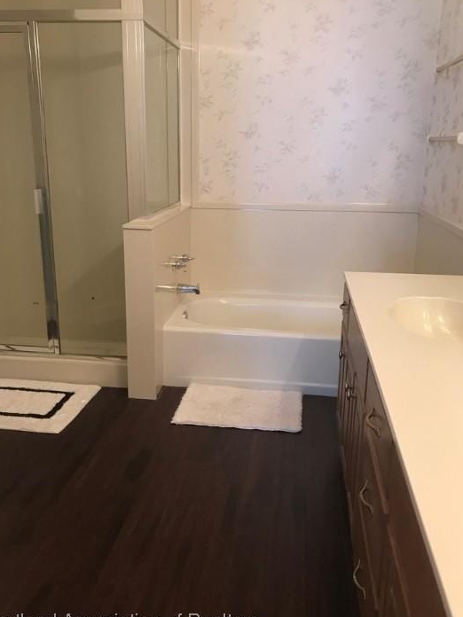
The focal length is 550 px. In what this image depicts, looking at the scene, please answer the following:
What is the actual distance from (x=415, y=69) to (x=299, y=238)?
1205mm

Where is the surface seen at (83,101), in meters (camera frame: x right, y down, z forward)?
(-0.91, -1.27, 3.33)

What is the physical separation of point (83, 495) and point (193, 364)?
1.07 m

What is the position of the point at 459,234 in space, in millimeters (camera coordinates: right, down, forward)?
(1068, -348, 2572)

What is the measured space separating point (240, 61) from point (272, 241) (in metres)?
1.13

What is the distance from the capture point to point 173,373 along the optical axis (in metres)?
3.06

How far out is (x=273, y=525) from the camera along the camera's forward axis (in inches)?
78.1

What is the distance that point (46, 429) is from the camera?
2.60 meters

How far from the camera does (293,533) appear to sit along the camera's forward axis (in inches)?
76.5

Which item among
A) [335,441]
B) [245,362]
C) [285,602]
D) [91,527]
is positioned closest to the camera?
[285,602]

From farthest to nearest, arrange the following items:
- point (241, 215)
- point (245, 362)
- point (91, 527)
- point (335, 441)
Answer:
1. point (241, 215)
2. point (245, 362)
3. point (335, 441)
4. point (91, 527)

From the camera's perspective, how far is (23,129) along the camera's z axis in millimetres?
3323

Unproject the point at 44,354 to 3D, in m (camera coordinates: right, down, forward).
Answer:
(-1.10, 0.27, 3.20)

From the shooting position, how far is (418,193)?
341cm

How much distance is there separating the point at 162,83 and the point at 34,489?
2.27 metres

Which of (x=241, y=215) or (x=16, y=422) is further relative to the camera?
(x=241, y=215)

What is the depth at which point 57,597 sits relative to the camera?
5.44ft

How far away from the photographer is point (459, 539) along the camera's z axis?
77 centimetres

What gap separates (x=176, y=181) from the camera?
3505mm

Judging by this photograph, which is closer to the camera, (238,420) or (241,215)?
(238,420)

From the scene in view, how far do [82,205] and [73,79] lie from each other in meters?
0.76

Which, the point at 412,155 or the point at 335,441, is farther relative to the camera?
the point at 412,155

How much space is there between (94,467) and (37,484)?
234 mm
